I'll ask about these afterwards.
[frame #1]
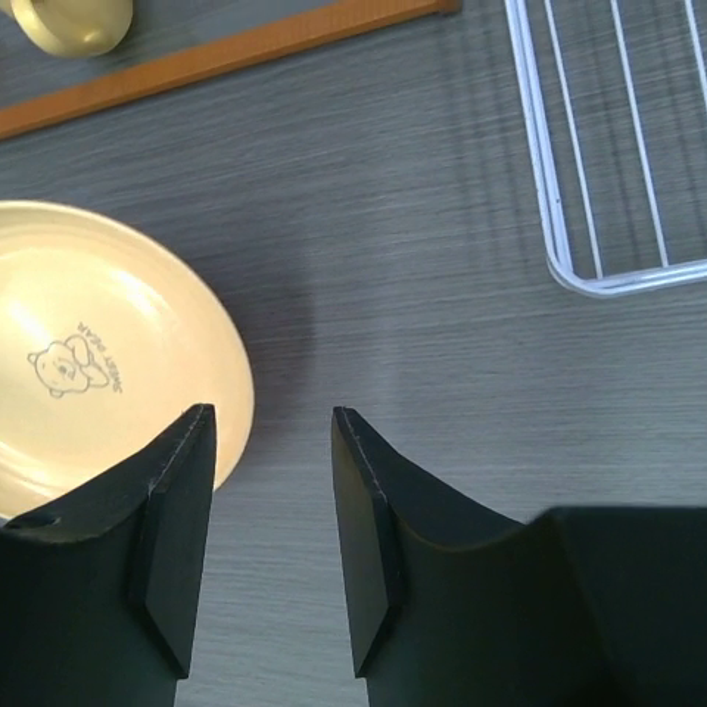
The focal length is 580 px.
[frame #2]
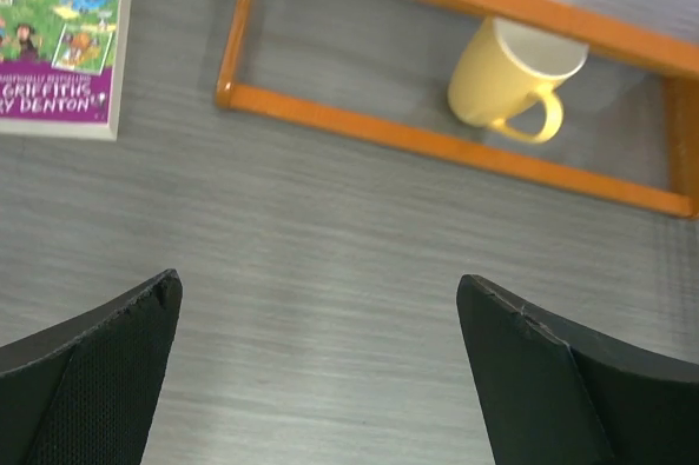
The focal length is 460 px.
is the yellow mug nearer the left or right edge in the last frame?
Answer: Right.
